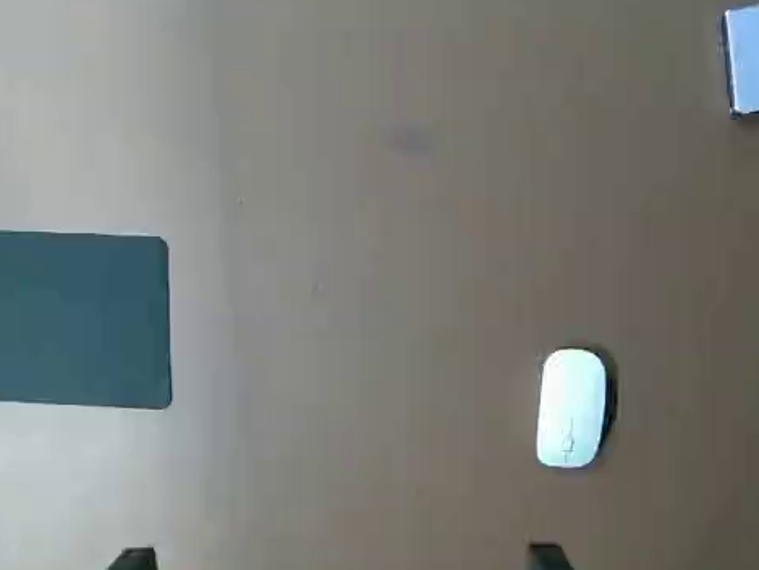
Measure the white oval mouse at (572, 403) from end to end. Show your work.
Physical size ~ 11.2 cm
Edge pixels: (568, 467), (577, 349)
Size in pixels = sqrt((577 - 568)**2 + (467 - 349)**2) = 118 px
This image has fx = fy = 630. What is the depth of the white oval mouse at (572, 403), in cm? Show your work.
Depth = focal length * physical size / size in pixels = 630 * 11.2 / 118 = 59.8 cm
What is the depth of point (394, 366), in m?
0.587
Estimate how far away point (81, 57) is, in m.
0.552
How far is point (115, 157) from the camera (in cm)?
56.5
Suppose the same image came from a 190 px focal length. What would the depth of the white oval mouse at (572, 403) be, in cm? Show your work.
Depth = focal length * physical size / size in pixels = 190 * 11.2 / 118 = 18.0 cm
